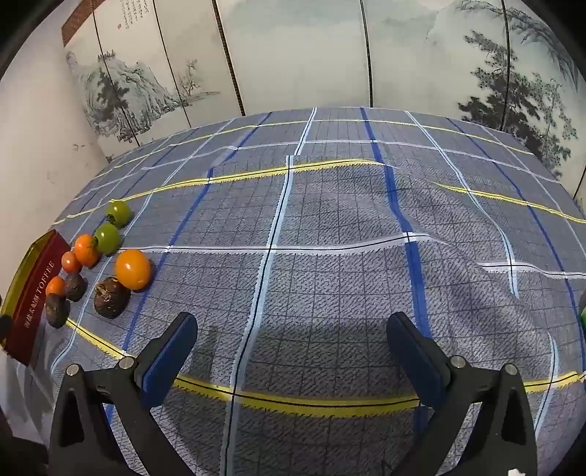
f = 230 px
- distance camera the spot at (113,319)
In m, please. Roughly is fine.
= 0.15
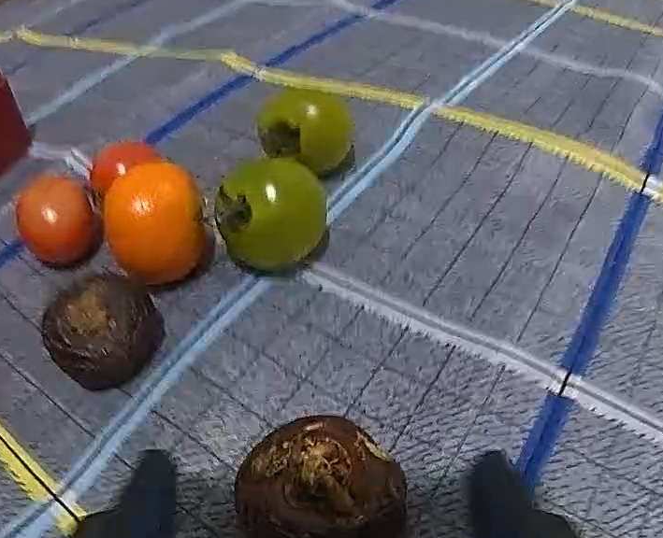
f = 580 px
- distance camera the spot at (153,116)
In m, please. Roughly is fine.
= 0.28
